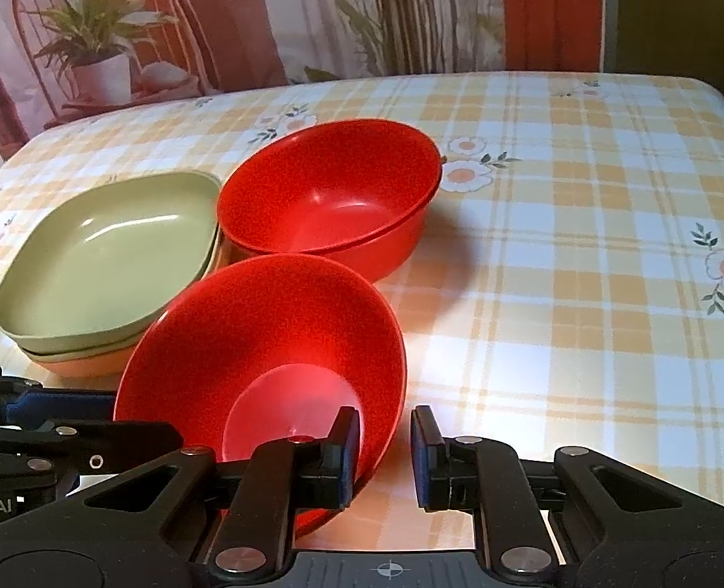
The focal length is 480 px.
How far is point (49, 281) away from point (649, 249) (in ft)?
1.25

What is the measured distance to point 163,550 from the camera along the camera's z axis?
5.5cm

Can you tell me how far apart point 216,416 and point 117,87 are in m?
0.68

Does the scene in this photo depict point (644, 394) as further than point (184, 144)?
No

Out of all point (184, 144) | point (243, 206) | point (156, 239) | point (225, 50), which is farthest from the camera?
point (225, 50)

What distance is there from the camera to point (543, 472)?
0.269ft

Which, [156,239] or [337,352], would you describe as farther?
[156,239]

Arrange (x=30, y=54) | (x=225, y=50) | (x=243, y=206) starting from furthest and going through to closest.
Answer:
(x=30, y=54) > (x=225, y=50) > (x=243, y=206)

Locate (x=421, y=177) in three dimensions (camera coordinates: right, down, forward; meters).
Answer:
(0.031, -0.060, 0.247)

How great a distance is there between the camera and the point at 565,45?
1.379ft

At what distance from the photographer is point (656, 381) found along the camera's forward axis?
7.06 inches

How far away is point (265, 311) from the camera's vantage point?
0.634 feet

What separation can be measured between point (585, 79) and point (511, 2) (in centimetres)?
11.2

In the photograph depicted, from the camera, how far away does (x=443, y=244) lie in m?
0.26

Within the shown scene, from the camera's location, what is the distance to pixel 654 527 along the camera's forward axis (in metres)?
0.06

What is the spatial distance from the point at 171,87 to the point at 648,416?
71.0 centimetres

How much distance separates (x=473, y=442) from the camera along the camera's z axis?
0.310 feet

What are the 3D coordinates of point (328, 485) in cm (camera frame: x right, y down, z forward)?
(-0.7, 3.7, 9.0)

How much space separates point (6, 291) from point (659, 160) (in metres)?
0.44

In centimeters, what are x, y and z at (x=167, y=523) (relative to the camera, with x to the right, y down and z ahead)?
(-2.9, 3.4, 6.2)

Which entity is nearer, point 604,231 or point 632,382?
point 632,382

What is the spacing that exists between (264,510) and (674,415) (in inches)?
6.92

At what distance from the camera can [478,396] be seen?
19.7cm
